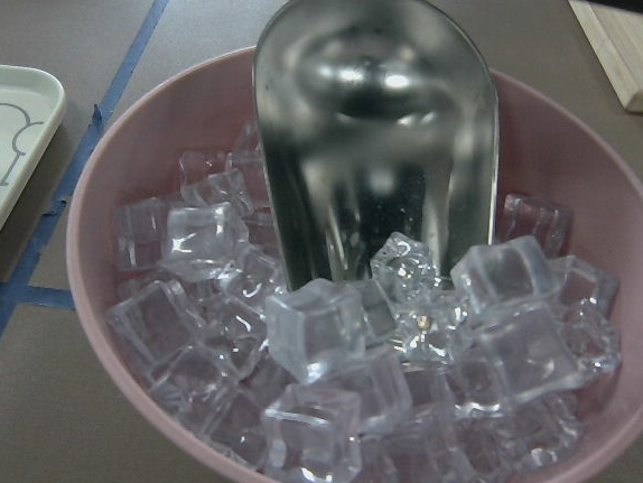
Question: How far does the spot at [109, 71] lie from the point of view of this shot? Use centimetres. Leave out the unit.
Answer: 35.7

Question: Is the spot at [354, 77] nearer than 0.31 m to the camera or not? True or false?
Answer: true

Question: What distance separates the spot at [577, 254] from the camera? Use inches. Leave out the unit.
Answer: 8.7

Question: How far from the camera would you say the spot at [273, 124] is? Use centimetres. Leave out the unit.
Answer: 20.1

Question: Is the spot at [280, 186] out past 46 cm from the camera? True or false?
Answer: false

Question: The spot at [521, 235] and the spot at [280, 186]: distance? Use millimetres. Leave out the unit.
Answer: 109

